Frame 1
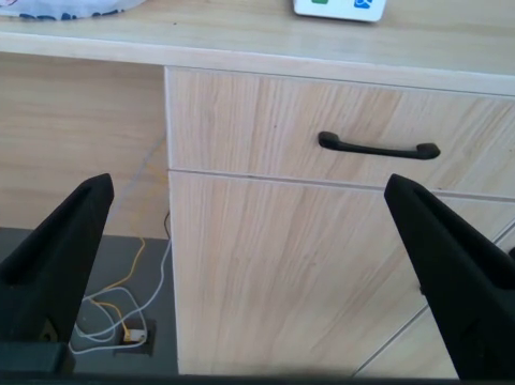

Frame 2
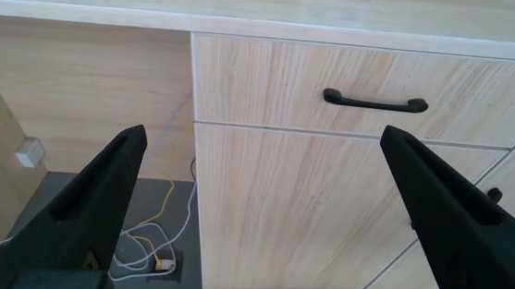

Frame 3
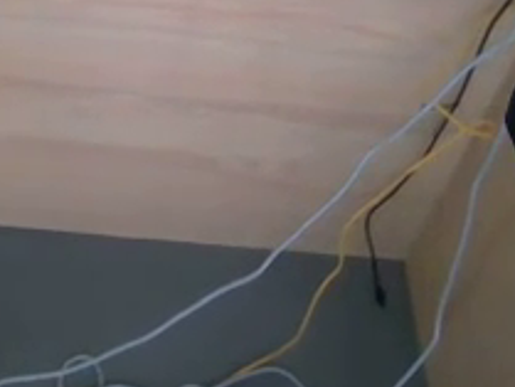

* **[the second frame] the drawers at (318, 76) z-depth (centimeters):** 36.6
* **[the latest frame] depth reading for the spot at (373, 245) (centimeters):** 135.6
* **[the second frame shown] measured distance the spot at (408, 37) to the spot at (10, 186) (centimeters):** 133.4
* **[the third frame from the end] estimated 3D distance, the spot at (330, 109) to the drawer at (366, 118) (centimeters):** 4.1
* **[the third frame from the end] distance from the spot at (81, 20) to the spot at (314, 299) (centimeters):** 56.0
